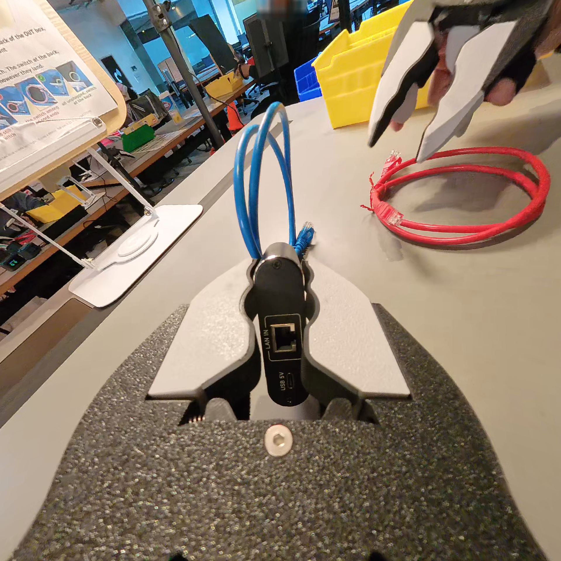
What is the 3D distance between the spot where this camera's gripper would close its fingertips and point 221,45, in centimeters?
319.8

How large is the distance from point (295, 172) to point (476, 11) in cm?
24.6

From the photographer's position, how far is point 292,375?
11.8 centimetres

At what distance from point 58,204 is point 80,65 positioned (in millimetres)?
1459

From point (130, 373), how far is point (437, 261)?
21.6cm

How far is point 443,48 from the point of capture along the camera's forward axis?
8.38 inches

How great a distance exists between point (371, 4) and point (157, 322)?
610.9cm

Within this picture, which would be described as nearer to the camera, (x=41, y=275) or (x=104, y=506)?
(x=104, y=506)

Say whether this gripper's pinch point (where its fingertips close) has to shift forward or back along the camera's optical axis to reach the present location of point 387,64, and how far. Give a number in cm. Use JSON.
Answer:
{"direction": "forward", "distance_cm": 7.0}

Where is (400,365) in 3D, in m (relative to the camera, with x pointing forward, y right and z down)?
(0.070, 0.036, 0.025)

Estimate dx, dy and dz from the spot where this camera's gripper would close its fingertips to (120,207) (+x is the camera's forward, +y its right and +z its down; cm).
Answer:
(145.2, -108.2, -48.6)

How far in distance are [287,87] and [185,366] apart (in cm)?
238.8

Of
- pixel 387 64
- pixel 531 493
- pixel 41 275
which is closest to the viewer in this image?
pixel 531 493

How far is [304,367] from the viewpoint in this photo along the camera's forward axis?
74 mm

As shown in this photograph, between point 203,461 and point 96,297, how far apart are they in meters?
0.387

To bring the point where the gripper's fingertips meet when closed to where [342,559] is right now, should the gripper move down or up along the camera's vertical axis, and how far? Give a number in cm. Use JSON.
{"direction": "down", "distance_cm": 5.3}

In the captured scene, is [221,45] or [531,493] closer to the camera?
[531,493]

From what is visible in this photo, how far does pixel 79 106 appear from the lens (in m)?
0.345

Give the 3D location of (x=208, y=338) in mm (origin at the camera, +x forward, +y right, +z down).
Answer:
(78, -24, 19)

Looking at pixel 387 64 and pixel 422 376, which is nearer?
pixel 422 376

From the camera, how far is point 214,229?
1.177 ft

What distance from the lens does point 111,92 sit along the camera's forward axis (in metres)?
0.374

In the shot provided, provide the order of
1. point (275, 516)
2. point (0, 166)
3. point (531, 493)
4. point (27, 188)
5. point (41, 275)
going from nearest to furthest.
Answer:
point (275, 516) → point (531, 493) → point (0, 166) → point (41, 275) → point (27, 188)

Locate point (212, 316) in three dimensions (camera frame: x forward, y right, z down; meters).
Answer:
(0.087, -0.025, 0.013)

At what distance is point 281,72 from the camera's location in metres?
1.751

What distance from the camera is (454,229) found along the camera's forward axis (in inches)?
7.53

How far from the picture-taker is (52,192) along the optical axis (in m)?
1.270
